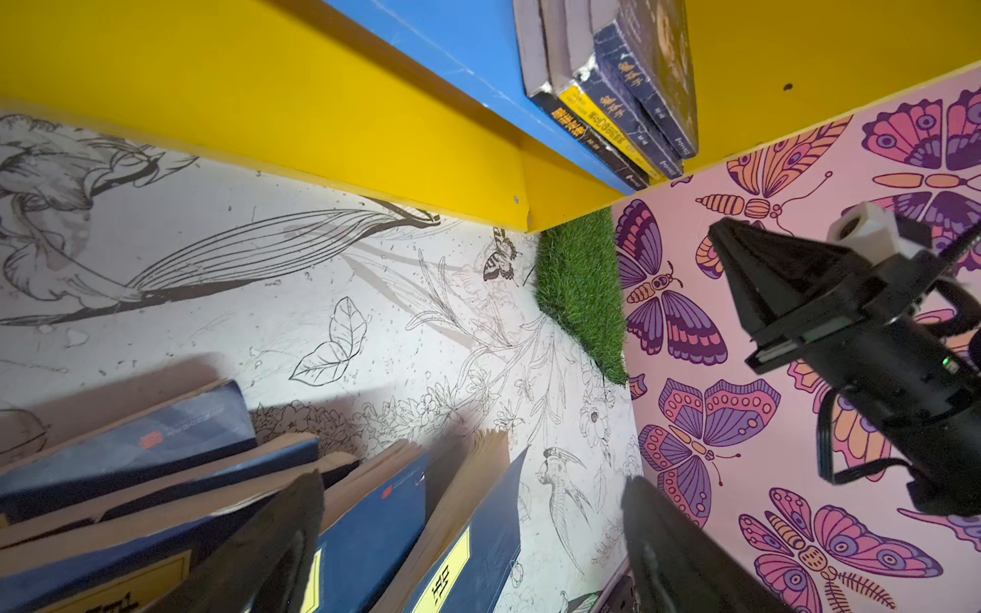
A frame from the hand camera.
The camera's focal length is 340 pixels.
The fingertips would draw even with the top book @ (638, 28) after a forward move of 188 mm.
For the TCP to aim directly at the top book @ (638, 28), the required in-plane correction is 104 mm right and 131 mm up.
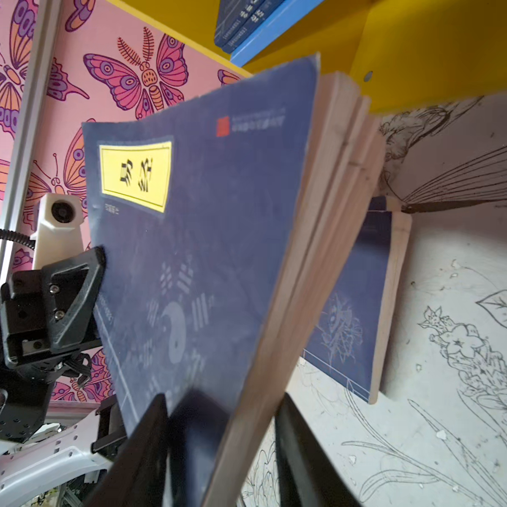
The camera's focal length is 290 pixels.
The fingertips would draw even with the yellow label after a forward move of 98 mm.
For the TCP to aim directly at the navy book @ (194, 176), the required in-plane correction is 8 mm left and 62 mm up.
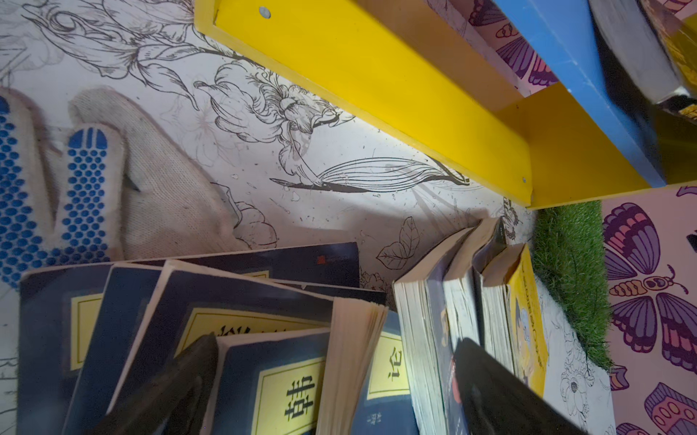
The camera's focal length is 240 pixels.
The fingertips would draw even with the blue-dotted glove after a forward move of 54 mm.
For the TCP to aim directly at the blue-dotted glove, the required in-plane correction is 122 mm left and 29 mm up.
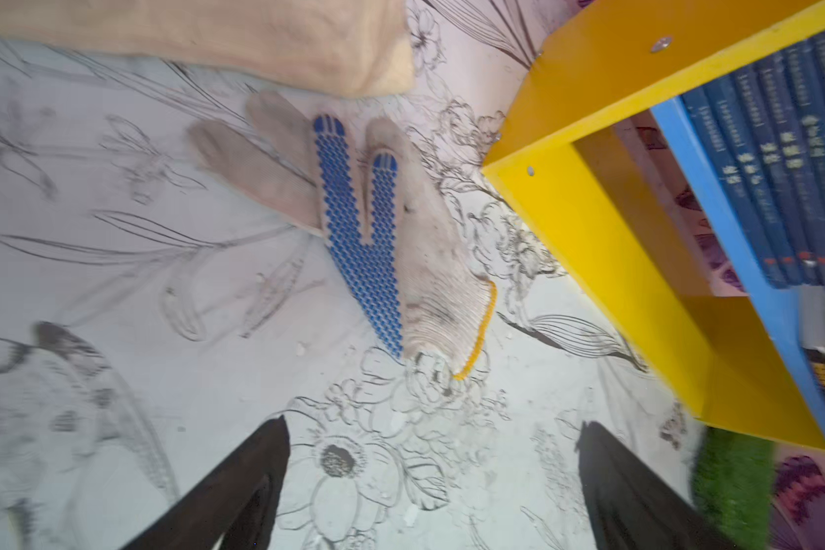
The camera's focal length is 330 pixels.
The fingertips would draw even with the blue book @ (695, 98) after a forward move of 134 mm.
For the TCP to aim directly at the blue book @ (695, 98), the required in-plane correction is 147 mm right and 76 mm up.
